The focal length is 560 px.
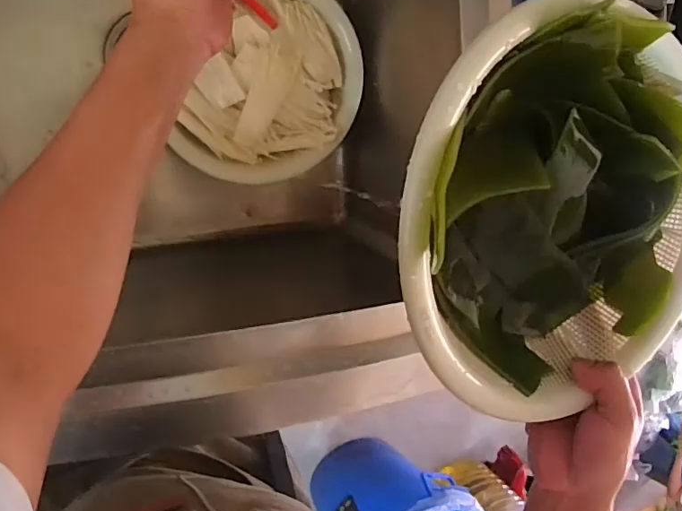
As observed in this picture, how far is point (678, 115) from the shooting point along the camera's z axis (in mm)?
278

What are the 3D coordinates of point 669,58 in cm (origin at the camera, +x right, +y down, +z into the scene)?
(20.8, -11.8, 28.4)

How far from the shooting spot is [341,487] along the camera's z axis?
4.552ft

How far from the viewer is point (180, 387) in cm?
43.8

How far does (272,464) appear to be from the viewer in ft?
1.800

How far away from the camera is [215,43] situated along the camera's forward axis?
31.9cm

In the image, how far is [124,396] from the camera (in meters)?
0.419

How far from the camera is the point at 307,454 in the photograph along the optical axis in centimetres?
151.8

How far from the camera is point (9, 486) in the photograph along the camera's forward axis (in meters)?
0.175

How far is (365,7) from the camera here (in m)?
0.618
